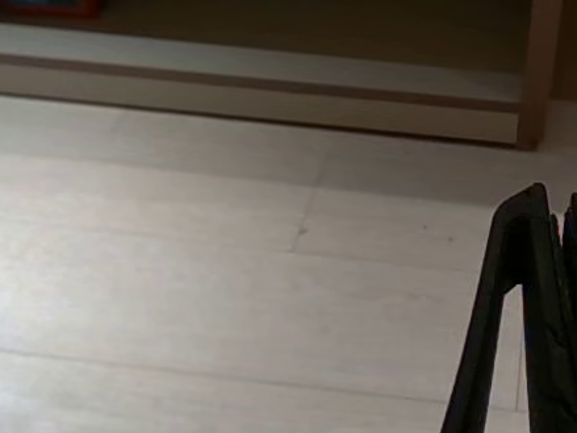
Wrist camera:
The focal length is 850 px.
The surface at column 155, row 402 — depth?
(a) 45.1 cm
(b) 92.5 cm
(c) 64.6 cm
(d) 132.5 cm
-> b
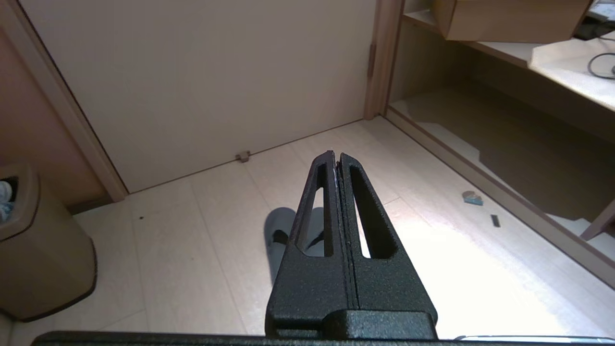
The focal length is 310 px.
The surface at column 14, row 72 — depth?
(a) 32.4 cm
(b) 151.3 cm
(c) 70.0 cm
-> c
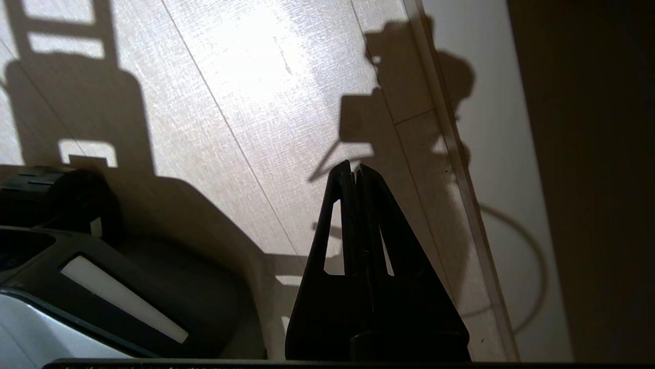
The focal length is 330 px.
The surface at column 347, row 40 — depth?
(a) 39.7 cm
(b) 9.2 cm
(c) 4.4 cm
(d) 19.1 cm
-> a
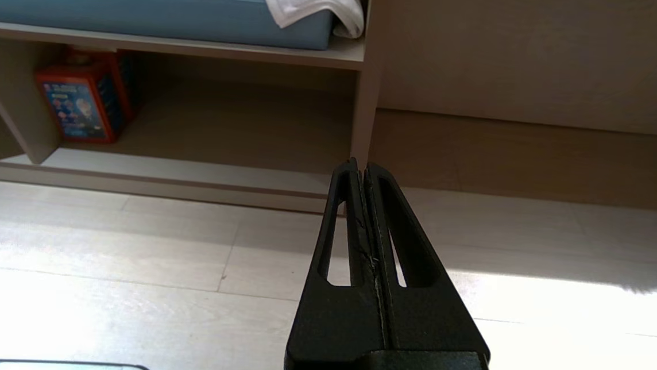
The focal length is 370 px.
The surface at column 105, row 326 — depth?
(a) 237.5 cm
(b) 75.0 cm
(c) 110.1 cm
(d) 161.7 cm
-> b
